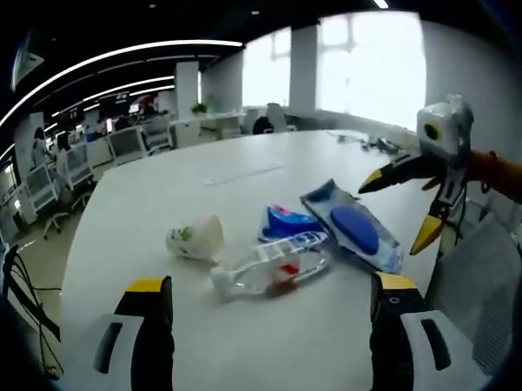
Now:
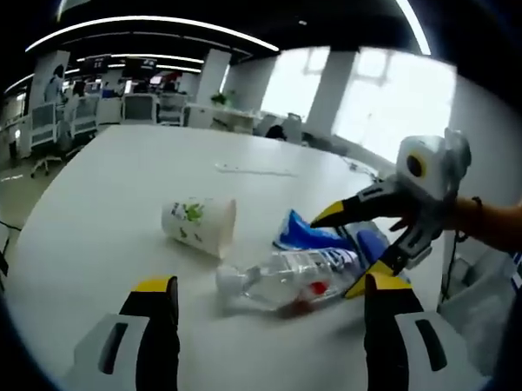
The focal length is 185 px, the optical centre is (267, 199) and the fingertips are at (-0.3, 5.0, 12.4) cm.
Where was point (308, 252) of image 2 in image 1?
[278, 242]
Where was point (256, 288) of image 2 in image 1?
[245, 278]
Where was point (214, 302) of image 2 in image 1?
[213, 296]
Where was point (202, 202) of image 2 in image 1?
[191, 224]
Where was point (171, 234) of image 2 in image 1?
[176, 253]
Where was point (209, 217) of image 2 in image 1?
[198, 234]
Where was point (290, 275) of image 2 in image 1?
[262, 265]
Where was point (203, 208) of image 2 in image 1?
[193, 228]
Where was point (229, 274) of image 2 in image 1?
[217, 272]
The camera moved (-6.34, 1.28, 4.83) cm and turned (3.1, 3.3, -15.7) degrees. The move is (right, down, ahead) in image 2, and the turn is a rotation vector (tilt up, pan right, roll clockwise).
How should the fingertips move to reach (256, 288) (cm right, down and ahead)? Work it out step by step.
Match in image 1: (245, 278)
Lens distortion: too large to triangulate
Depth ~ 16.3 cm
Right of the camera ~ -1.0 cm
Down from the camera ~ 8.5 cm
Offset = (right, down, depth) - fingertips = (-1.0, 8.5, 16.3) - (-0.3, 5.0, 12.4) = (-0.7, 3.5, 3.9) cm
If I closed now, would that point be between the fingertips? no
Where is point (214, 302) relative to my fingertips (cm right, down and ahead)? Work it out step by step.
Match in image 1: (213, 296)
Lens distortion: too large to triangulate
Depth ~ 16.4 cm
Right of the camera ~ -5.4 cm
Down from the camera ~ 10.6 cm
Offset = (right, down, depth) - fingertips = (-5.4, 10.6, 16.4) - (-0.3, 5.0, 12.4) = (-5.1, 5.6, 4.0) cm
If I closed now, would that point be between the fingertips? no
